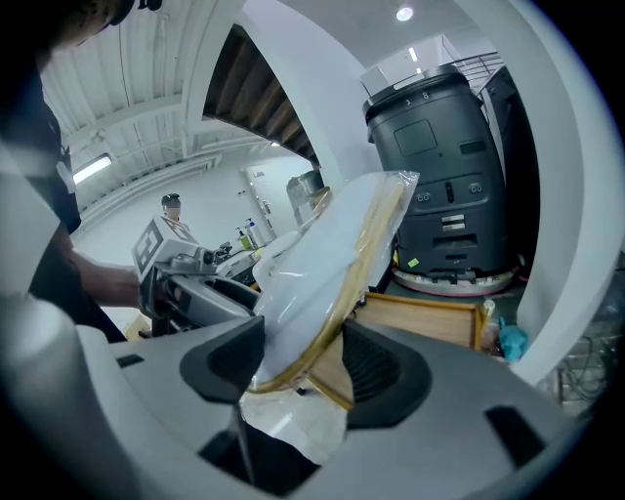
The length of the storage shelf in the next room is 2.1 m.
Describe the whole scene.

A gripper's jaws are around a pale object with a tan rim, wrapped in clear plastic, in a bright room with white walls. A large dark machine stands behind it on the right, near a shallow wooden tray. On the left, someone's arm reaches toward a grey device, and another person is visible in the background.

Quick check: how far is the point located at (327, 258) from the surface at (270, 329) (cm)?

Estimated: 6.5 centimeters.

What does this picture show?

It shows a wide-angle view from a gripper with a plastic-wrapped, tan-rimmed object between its jaws, in a white room with a big dark machine and people nearby.

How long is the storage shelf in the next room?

2.1 m

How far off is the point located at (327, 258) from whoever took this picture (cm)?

9.8 centimeters or so.

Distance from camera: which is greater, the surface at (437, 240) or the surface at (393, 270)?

That's the surface at (393, 270).

